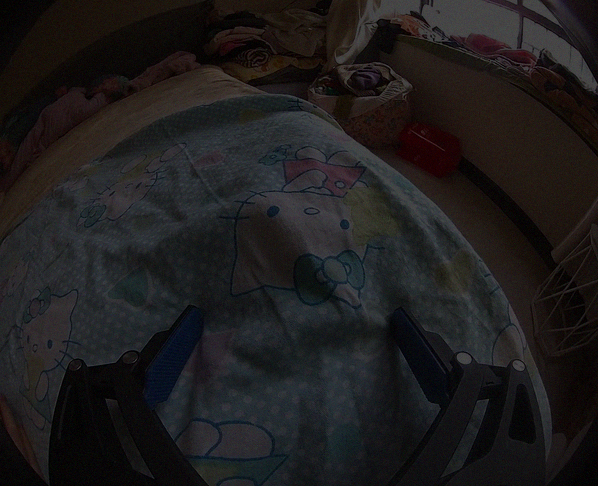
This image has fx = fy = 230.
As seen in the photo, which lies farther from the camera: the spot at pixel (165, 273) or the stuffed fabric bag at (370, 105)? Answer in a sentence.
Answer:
Of the spot at pixel (165, 273) and the stuffed fabric bag at (370, 105), the one farther from the camera is the stuffed fabric bag at (370, 105).
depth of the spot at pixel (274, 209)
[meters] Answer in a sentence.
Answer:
The range from the camera to the spot at pixel (274, 209) is 0.112m.
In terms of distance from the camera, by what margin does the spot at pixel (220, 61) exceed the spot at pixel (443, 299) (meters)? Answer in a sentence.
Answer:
Measured from the camera, the spot at pixel (220, 61) sits behind the spot at pixel (443, 299) by 0.917m.
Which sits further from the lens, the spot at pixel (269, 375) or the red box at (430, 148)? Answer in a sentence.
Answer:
From the camera's viewpoint, the farther of the red box at (430, 148) and the spot at pixel (269, 375) is the red box at (430, 148).
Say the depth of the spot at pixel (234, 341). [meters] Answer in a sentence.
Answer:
The distance from the camera to the spot at pixel (234, 341) is 0.078m.
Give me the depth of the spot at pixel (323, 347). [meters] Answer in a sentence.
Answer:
The distance between the camera and the spot at pixel (323, 347) comes out to 0.078m.
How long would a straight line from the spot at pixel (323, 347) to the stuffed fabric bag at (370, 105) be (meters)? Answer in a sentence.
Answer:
The spot at pixel (323, 347) and the stuffed fabric bag at (370, 105) are 1.128m apart.
